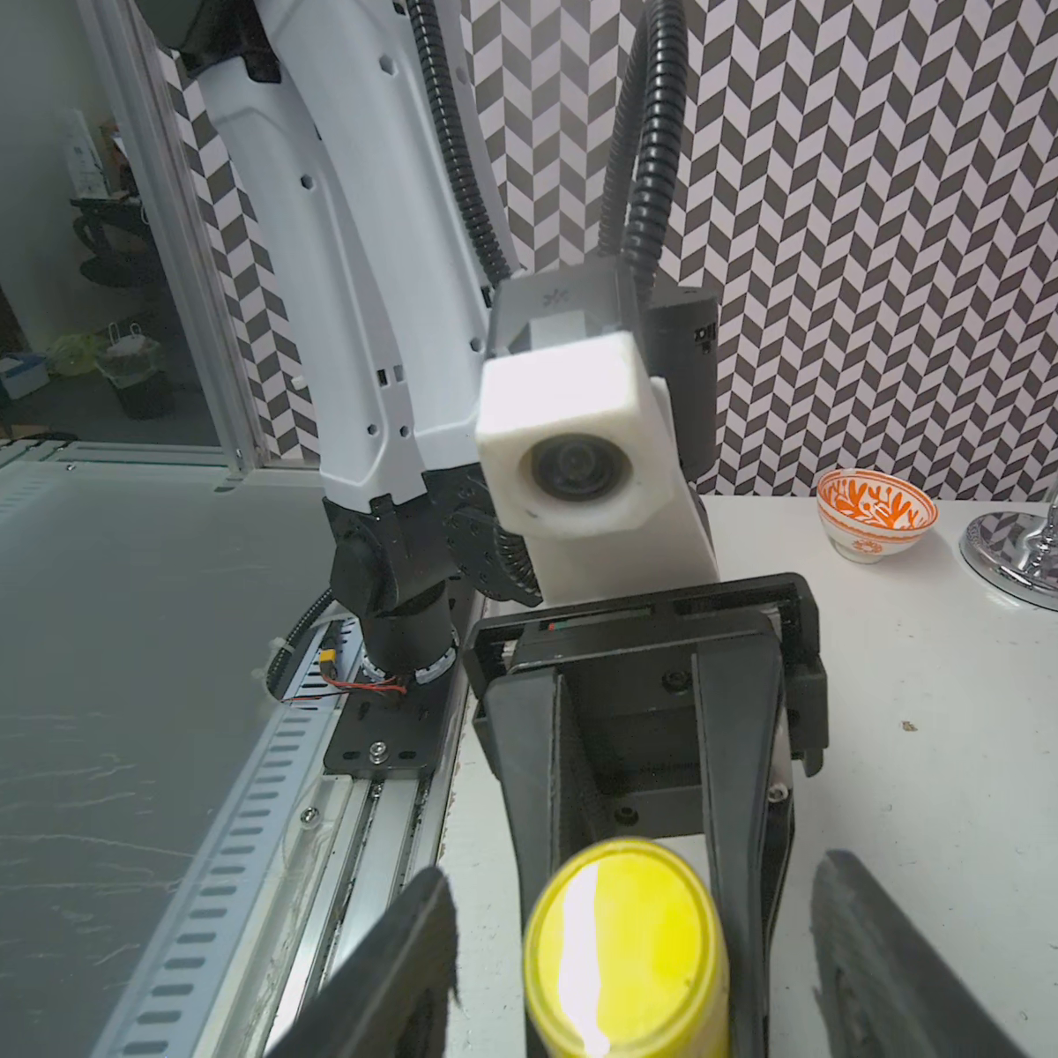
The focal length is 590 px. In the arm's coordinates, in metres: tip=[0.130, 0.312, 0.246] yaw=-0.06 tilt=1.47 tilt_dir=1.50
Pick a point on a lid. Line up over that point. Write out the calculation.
Lid: at (622, 934)
Going straight down, the gripper lands at: (604, 893)
Gap right in the image ≈ 0.002 m
Gap up in the image ≈ -0.005 m
Image right, in the arm's axes = (cos(yaw), sin(yaw)) = (cos(-0.06), sin(-0.06)) = (0.998, -0.060)
Image up, in the arm's axes = (-sin(yaw), cos(yaw)) = (0.060, 0.998)
Move = gap right * image right + gap up * image up = 0.002 * (0.998, -0.060) + (-0.005) * (0.060, 0.998) = (0.002, -0.005) m
Goal = tip + move = (0.130, 0.312) + (0.002, -0.005) = (0.132, 0.307) m
Distance to move = sqrt(0.002^2 + (-0.005)^2) = 0.005 m
Lined up already (within 0.02 m)? 0.005 < 0.02, so yes
